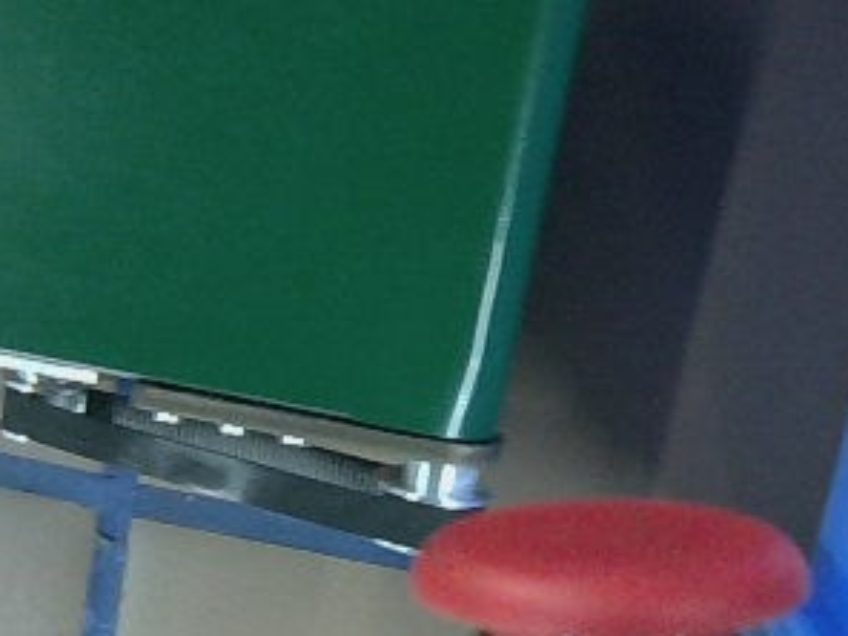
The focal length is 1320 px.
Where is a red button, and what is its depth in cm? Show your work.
Position in the image: (591, 591)
Opposite edges: (416, 593), (806, 593)
Size in the image = 806 - 416 = 390 px
Physical size ~ 4.1 cm
Depth = focal length * physical size / size in the image = 1320 * 4.1 / 390 = 13.9 cm
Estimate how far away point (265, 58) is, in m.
0.264
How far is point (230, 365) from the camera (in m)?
0.280
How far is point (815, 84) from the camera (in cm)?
32.8
